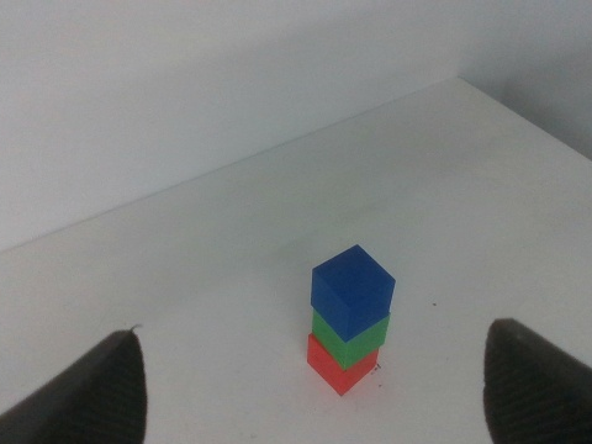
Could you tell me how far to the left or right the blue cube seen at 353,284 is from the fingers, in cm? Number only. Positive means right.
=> 4
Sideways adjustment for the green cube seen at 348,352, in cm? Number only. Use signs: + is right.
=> 4
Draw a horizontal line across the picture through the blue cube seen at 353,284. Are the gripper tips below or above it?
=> below
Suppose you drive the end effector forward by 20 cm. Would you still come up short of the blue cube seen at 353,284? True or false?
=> true
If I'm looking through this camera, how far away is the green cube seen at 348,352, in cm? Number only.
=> 49
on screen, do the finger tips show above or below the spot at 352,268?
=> below
